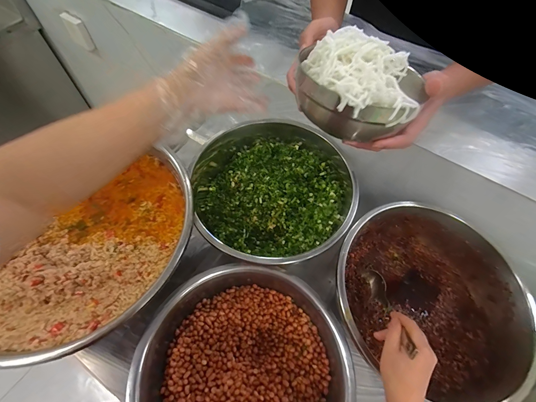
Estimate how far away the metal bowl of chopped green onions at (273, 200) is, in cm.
62.9
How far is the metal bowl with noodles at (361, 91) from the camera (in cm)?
35.3
